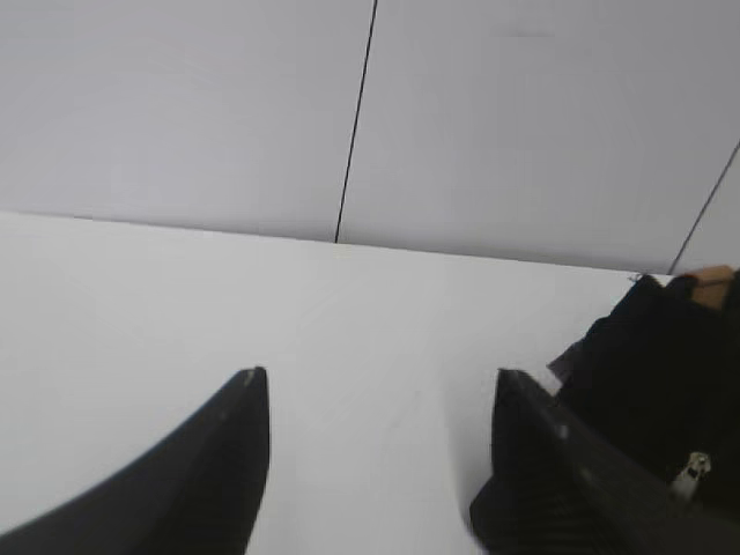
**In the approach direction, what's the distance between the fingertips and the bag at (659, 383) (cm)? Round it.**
11 centimetres.

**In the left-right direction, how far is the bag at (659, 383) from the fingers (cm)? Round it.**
12 centimetres right.

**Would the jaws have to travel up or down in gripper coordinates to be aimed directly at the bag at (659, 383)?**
Down.

